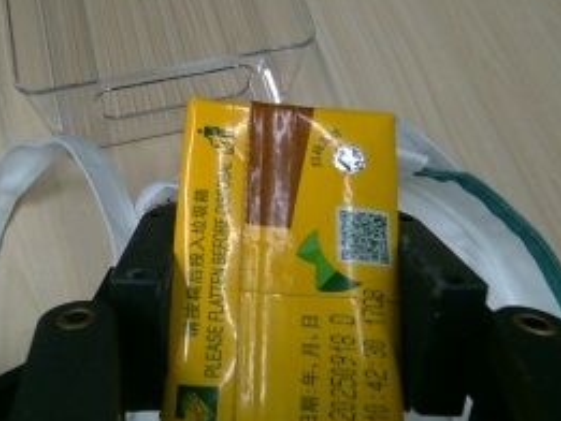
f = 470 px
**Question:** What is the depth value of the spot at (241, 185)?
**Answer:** Its depth is about 3.2 in.

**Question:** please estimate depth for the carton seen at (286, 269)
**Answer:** Its depth is about 3.1 in.

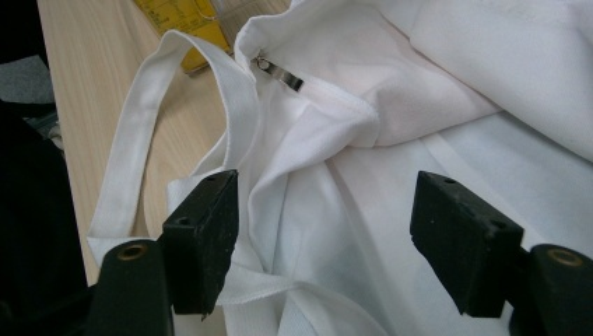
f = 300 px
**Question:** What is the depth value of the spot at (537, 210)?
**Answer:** Its depth is about 6.1 in.

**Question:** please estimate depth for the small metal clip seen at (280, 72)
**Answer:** Its depth is about 7.6 in.

